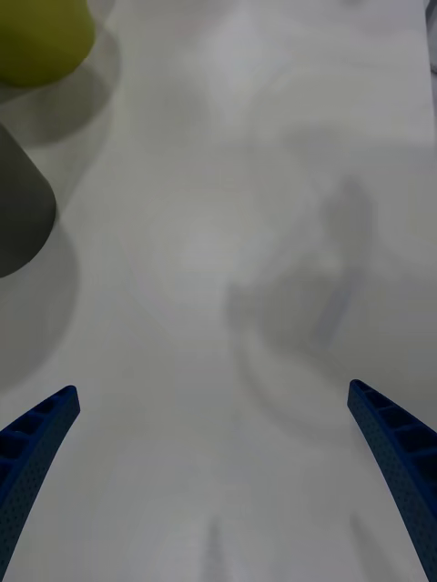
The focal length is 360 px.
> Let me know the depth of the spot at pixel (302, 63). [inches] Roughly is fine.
17in.
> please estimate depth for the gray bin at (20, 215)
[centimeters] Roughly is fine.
35cm.
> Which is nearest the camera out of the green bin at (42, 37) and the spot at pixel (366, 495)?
The spot at pixel (366, 495).
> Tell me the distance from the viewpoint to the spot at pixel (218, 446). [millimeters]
329mm.
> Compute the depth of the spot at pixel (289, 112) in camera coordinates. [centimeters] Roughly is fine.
42cm.
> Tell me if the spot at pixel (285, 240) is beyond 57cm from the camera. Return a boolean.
False
